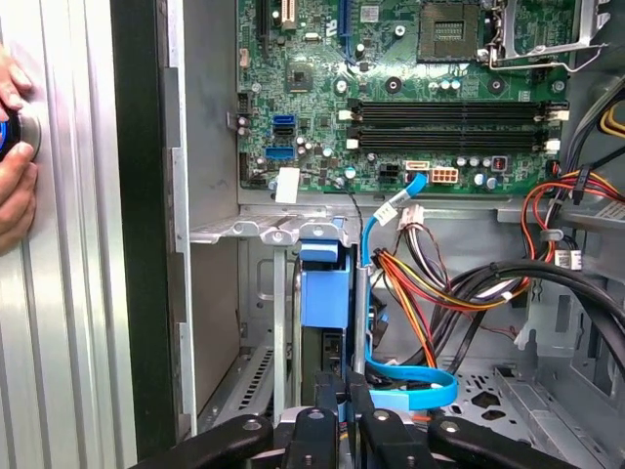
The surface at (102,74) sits 33.0 cm from the camera.
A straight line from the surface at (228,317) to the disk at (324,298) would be 15.1 cm long.
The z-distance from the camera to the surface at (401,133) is 28.8 cm.
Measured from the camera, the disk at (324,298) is 17.4 cm away.
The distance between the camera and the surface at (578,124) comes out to 28.5 cm.
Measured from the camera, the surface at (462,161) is 28.2 cm away.
